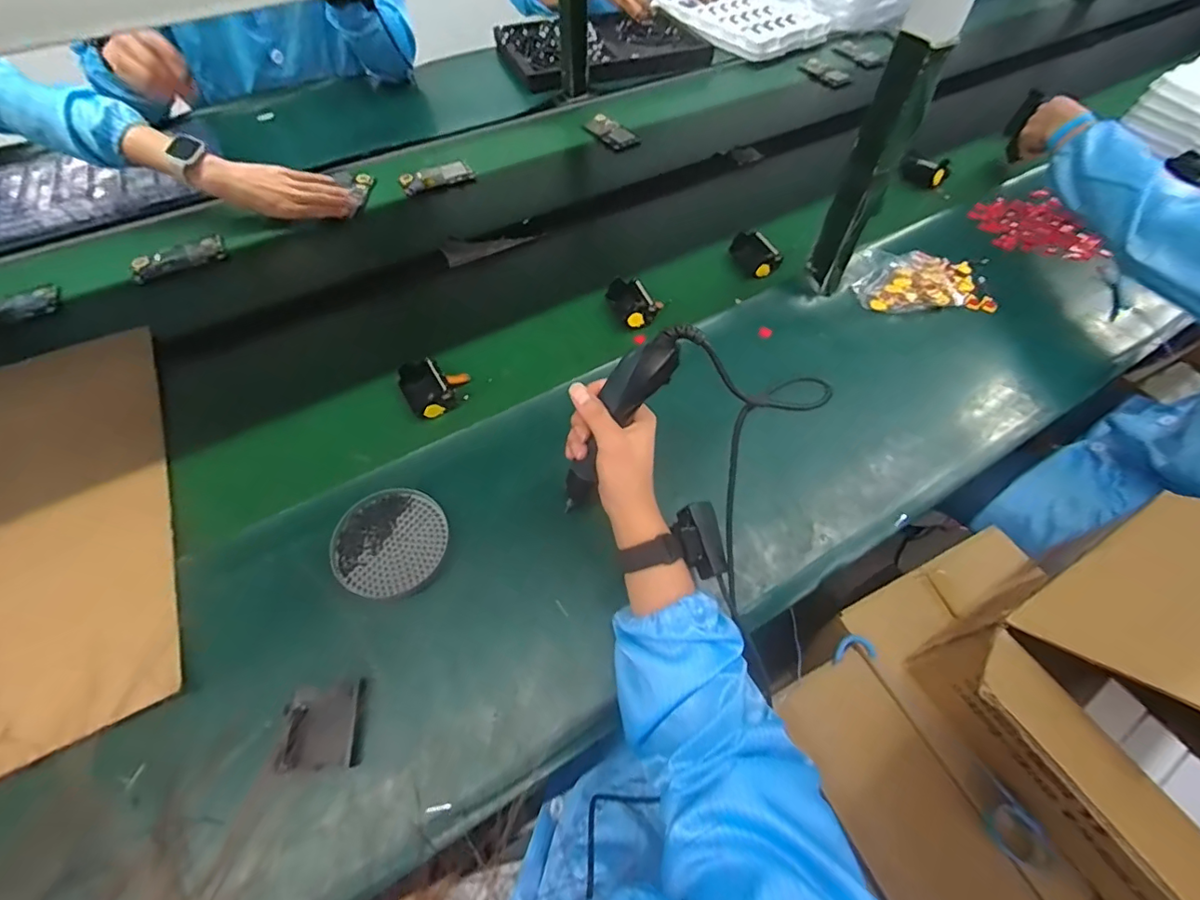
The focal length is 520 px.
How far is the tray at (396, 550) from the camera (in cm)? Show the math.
Opposite edges: (330, 544), (448, 544)
Physical size parallel to the image plane: about 12.2 cm
Size in the image = 448 - 330 = 118 px
Depth = focal length * physical size / size in the image = 520 * 12.2 / 118 = 53.8 cm
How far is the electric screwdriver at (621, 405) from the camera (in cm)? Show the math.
Opposite edges: (672, 336), (566, 494)
Physical size parallel to the image plane: about 18.1 cm
Size in the image = sqrt((672 - 566)^2 + (494 - 336)^2) = 190 px
Depth = focal length * physical size / size in the image = 520 * 18.1 / 190 = 49.5 cm
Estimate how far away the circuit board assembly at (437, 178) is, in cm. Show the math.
Opposite edges: (401, 187), (472, 169)
Physical size parallel to the image plane: about 13.1 cm
Size in the image = sqrt((472 - 401)^2 + (187 - 169)^2) = 73 px
Depth = focal length * physical size / size in the image = 520 * 13.1 / 73 = 93.3 cm
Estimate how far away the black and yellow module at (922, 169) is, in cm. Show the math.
Opposite edges: (899, 171), (951, 171)
Physical size parallel to the image plane: about 9.4 cm
Size in the image = 951 - 899 = 52 px
Depth = focal length * physical size / size in the image = 520 * 9.4 / 52 = 94.0 cm
